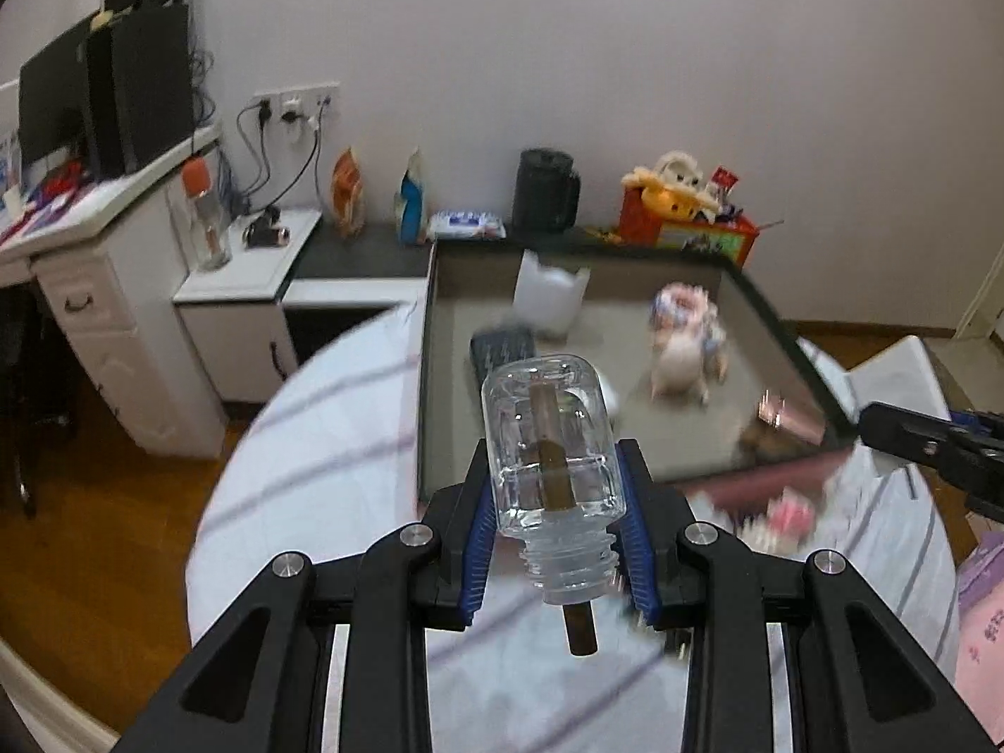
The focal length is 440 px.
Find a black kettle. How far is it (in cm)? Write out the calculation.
Position in the image: (546, 190)
Opposite edges: (514, 190), (578, 199)
Span in the image = sqrt((578 - 514)^2 + (199 - 190)^2) = 65 px
Physical span: about 15.9 cm
Distance from the camera = focal length * physical span / span in the image = 440 * 15.9 / 65 = 107.6 cm
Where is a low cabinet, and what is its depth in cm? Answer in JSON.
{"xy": [239, 293], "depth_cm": 74.7}
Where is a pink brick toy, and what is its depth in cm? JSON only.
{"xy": [788, 519], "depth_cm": 20.4}
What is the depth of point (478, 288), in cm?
37.3
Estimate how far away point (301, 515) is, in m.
0.205
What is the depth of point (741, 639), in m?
0.050
